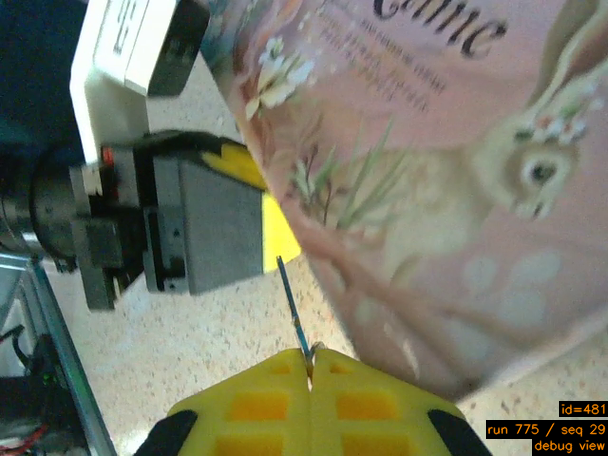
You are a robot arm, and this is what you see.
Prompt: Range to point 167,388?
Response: 293 mm

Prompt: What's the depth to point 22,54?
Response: 549 mm

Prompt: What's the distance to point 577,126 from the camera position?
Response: 79 mm

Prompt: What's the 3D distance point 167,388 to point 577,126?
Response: 309 mm

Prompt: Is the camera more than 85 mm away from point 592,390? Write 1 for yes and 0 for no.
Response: 1

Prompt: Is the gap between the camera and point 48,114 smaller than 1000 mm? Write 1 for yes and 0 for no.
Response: 1

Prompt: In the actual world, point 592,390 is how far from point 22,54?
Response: 743 mm

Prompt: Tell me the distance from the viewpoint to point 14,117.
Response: 568 mm

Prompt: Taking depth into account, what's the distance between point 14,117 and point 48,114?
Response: 45 mm

